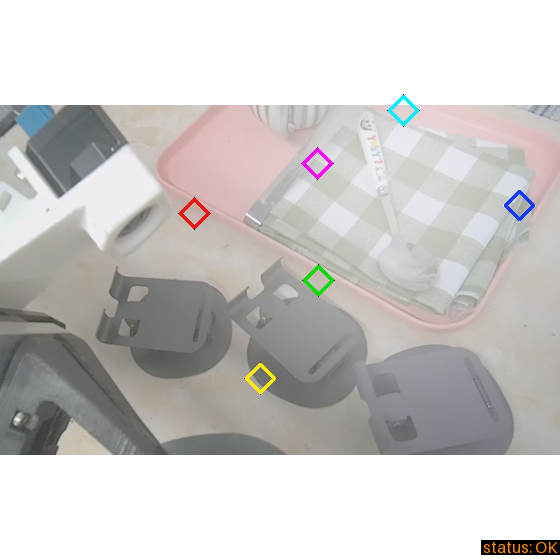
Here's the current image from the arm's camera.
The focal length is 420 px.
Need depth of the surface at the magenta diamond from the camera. 386 mm.
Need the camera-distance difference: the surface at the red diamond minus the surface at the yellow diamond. 85 mm.
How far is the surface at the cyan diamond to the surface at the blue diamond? 148 mm.
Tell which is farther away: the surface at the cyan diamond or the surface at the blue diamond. The surface at the cyan diamond.
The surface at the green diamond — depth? 349 mm.
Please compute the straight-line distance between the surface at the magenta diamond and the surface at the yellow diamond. 183 mm.
